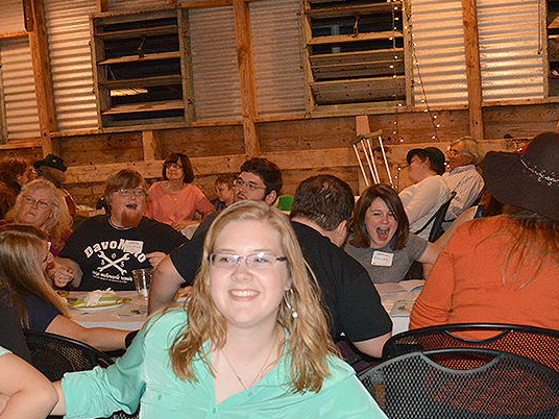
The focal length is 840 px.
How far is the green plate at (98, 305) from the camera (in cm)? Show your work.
Opposite edges: (69, 305), (131, 299)
Actual span ≈ 34.3 cm
Span in pixels = √((131 - 69)² + (305 - 299)²) = 62 px
Distance from the camera = focal length × actual span / span in pixels = 840 × 34.3 / 62 = 464.7 cm
